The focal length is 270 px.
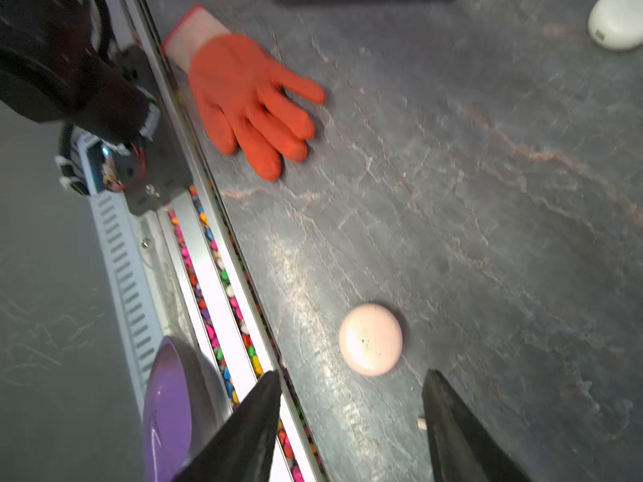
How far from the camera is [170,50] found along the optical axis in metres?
0.320

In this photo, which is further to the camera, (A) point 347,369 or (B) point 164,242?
(B) point 164,242

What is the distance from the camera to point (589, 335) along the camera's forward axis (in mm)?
175

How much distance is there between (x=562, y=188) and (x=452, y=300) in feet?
0.398

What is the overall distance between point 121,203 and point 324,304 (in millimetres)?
249

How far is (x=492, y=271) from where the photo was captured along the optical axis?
20.0 cm

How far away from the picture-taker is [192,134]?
0.310 metres

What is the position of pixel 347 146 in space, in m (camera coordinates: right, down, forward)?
(0.027, -0.085, 0.253)

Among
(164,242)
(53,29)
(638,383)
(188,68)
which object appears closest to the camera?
(638,383)

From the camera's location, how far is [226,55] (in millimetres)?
289

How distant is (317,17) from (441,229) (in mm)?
253

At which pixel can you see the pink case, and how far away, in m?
(370, 338), 0.201 m

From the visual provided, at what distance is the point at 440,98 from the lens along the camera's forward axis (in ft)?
0.768

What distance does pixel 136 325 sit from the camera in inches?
11.32

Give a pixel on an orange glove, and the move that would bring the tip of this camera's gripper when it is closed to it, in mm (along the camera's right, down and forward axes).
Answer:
[248,99], offset (-78, -175, 169)

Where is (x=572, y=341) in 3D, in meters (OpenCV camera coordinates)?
(0.181, 0.068, 0.178)

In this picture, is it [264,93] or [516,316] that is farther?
[264,93]

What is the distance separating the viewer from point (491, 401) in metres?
0.188

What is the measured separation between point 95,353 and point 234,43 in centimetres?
32.5
